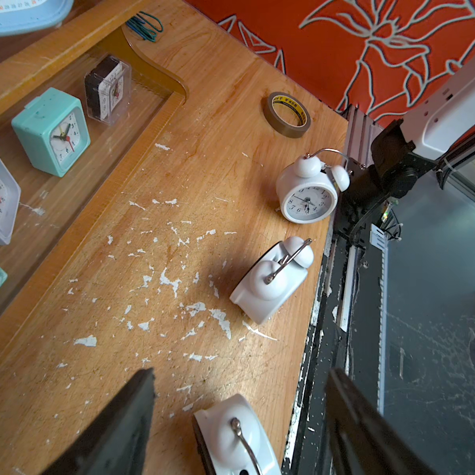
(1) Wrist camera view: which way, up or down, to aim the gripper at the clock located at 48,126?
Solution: Up
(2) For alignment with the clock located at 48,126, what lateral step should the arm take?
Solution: 17.4 cm left
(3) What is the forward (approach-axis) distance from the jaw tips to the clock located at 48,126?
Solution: Approximately 19.8 cm
